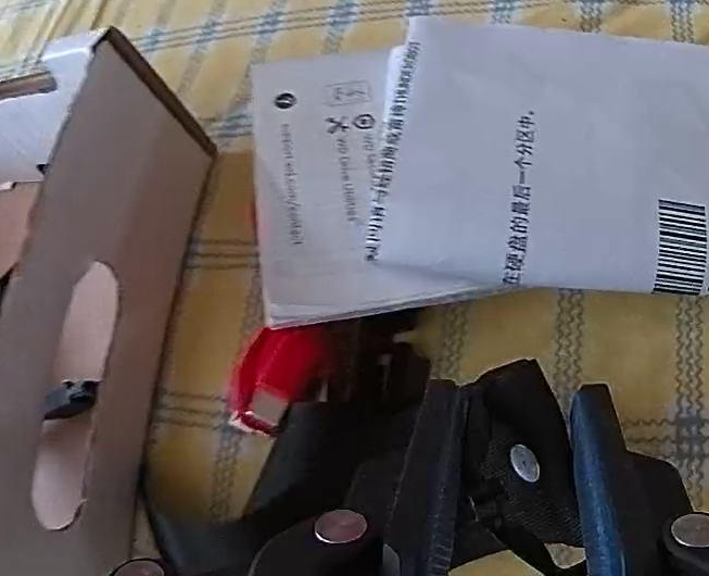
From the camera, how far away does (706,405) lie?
5.45 inches

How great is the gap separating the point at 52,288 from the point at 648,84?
158mm

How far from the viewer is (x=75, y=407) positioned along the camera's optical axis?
0.601 feet

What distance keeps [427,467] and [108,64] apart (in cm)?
13.2

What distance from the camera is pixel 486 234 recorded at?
14.0 centimetres

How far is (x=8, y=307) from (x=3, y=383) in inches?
0.65

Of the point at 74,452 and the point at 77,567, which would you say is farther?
the point at 74,452

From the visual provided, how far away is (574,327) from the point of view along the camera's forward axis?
0.515ft

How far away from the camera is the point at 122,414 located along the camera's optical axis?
17.6cm

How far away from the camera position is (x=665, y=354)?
0.146 meters

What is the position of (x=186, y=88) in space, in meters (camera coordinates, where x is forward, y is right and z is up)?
(0.240, -0.066, 0.073)

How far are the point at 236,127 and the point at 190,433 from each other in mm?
101

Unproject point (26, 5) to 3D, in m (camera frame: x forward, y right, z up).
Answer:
(0.320, -0.193, 0.147)

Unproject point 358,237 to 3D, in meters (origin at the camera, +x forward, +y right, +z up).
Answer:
(0.153, 0.001, 0.011)

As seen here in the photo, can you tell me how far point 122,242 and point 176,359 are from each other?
0.132 ft

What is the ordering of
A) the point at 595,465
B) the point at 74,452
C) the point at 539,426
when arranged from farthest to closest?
the point at 74,452 → the point at 539,426 → the point at 595,465

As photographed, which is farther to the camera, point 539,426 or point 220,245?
point 220,245

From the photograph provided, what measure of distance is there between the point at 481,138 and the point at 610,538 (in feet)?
0.326

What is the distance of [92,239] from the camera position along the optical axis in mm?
162

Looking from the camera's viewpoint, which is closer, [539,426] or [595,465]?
[595,465]

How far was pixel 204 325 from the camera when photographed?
19.6 centimetres

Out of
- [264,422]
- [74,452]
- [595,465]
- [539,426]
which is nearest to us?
[595,465]

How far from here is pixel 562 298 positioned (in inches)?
6.32
